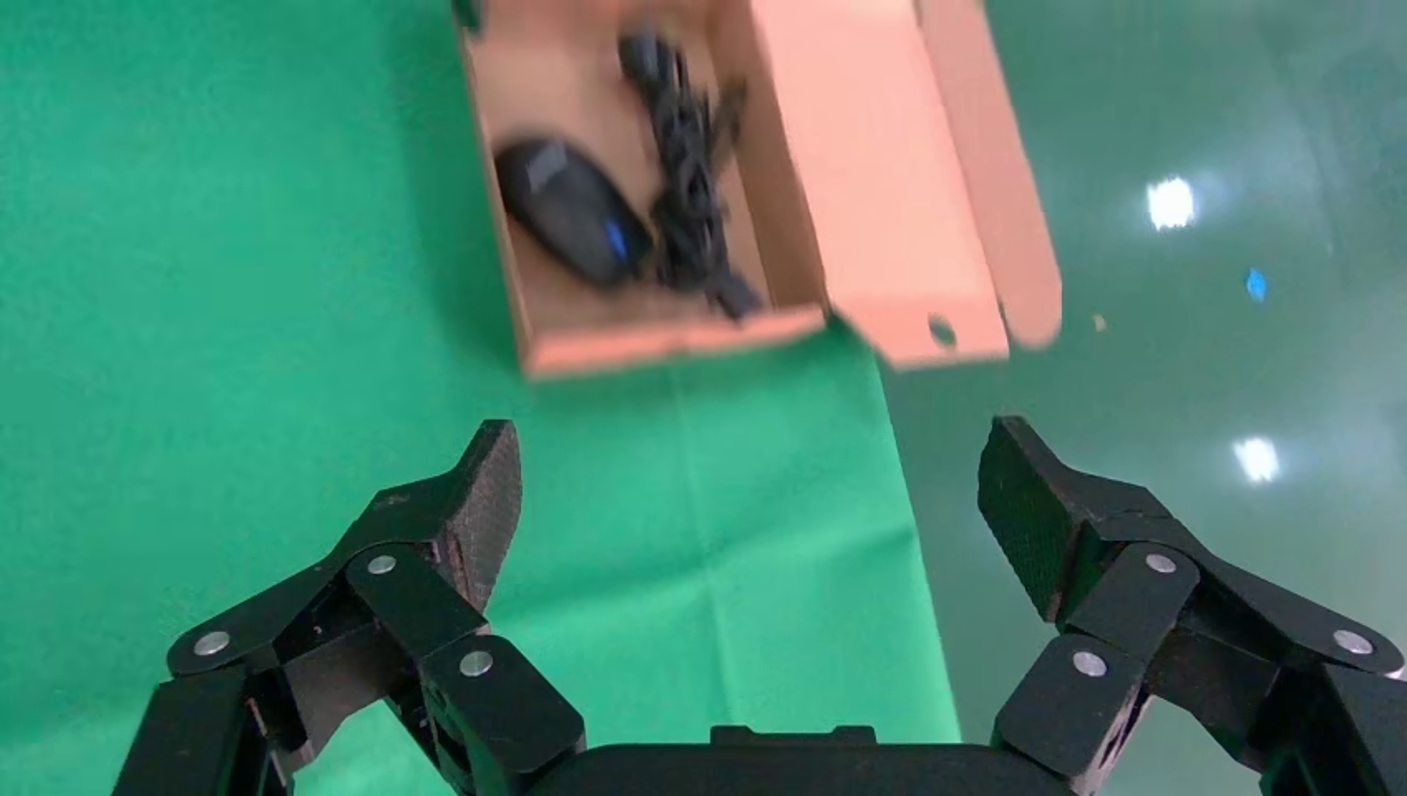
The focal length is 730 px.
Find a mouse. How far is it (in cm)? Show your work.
Position in the image: (564, 199)
Edges: (505, 146), (640, 269)
Size in pixels = sqrt((640 - 505)^2 + (269 - 146)^2) = 183 px
Actual size: about 10.3 cm
Distance = focal length * actual size / size in pixels = 730 * 10.3 / 183 = 41.1 cm
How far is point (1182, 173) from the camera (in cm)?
70.6
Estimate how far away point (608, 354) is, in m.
0.38
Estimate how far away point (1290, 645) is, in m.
0.09
